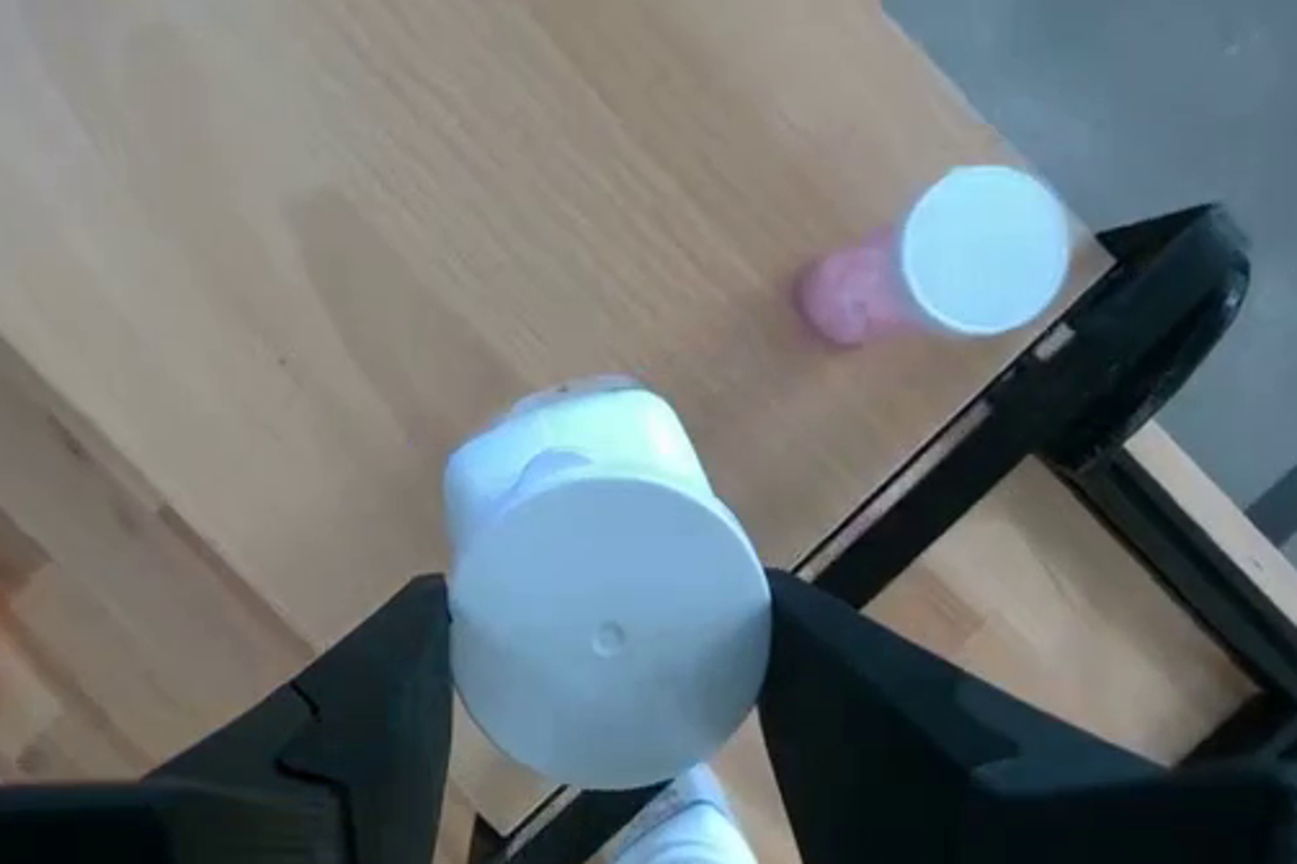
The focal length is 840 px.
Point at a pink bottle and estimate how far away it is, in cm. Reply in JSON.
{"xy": [945, 259], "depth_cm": 12.9}
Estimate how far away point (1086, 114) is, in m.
1.15
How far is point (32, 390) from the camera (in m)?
0.35
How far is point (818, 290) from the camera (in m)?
0.19
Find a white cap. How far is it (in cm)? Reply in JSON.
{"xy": [604, 607], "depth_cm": 9.7}
